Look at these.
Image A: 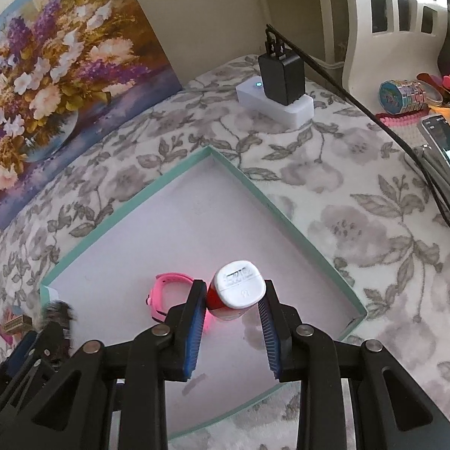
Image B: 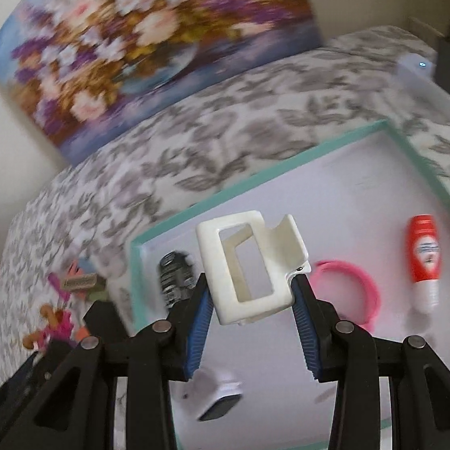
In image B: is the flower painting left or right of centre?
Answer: Left.
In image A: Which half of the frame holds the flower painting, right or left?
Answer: Left.
